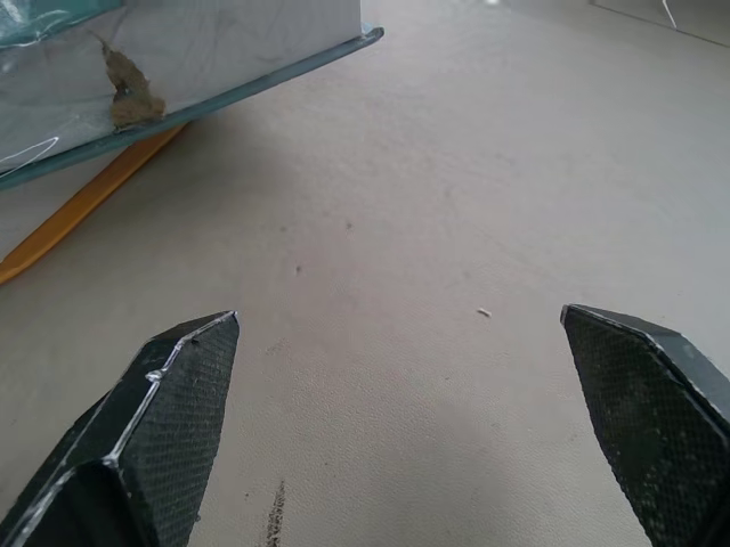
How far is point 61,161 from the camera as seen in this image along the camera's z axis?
0.12 meters

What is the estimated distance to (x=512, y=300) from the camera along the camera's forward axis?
0.14 metres

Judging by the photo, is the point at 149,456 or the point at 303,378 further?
the point at 303,378

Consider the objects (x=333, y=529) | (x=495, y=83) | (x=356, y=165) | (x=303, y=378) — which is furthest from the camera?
(x=495, y=83)

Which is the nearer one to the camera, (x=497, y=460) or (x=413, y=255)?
(x=497, y=460)

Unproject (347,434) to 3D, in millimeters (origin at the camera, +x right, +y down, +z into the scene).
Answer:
(-4, 39, 110)

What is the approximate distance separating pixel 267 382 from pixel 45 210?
0.10 m

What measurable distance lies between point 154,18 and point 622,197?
0.514 feet

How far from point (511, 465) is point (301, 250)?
8.6cm

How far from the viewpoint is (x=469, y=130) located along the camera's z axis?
0.593 ft

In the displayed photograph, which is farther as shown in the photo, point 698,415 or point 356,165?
point 356,165

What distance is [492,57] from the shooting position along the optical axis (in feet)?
0.69

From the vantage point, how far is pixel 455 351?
12.5 centimetres

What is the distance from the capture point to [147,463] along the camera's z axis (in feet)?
0.20

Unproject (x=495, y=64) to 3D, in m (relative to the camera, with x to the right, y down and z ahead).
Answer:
(0.060, -0.097, 0.206)

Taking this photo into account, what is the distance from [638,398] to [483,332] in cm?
5.6

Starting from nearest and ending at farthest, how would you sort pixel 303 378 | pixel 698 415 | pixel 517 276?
pixel 698 415 → pixel 303 378 → pixel 517 276

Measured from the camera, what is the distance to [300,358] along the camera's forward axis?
12.2cm

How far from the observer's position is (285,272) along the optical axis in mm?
140

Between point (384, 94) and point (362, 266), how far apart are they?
91 millimetres

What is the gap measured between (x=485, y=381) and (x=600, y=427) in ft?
0.12

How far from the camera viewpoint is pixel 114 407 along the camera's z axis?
0.203ft

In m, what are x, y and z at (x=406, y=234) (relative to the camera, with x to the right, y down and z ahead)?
(0.014, -0.013, 0.150)
